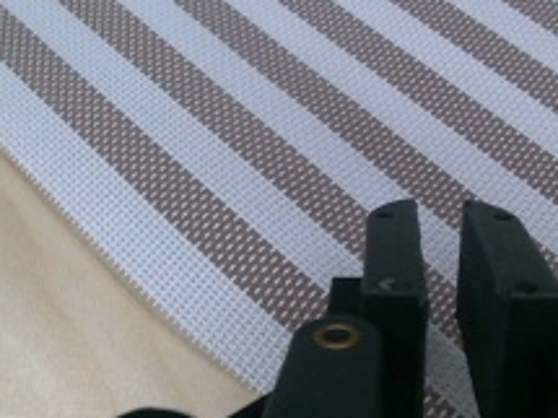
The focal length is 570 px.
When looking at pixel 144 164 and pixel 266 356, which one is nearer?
pixel 266 356

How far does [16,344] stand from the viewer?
0.139 meters

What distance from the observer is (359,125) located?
0.489ft

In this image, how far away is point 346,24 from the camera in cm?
16.4

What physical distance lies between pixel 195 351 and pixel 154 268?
0.91 inches

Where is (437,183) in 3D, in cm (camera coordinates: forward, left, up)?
(13.9, -4.0, 0.7)

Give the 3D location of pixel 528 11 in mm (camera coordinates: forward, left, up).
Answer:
(157, -74, 59)

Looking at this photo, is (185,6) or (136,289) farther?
(185,6)

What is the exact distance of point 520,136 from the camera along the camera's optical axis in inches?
5.54

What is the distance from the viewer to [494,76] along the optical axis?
5.88 inches

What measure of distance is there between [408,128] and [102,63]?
89mm

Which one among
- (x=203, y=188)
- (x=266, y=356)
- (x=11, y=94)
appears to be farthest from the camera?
(x=11, y=94)

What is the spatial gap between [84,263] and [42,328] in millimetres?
17

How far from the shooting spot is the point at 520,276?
0.069m

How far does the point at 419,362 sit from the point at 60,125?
126mm

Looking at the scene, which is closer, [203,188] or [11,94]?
[203,188]

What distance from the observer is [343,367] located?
0.061m

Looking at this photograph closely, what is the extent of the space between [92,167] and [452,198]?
0.093m

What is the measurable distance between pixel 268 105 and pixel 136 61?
0.041 metres

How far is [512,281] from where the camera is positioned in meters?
0.068

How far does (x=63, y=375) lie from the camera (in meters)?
0.135

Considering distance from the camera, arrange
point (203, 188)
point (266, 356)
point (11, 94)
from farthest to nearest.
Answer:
point (11, 94)
point (203, 188)
point (266, 356)

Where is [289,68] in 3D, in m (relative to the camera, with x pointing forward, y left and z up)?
(0.160, -0.004, 0.039)
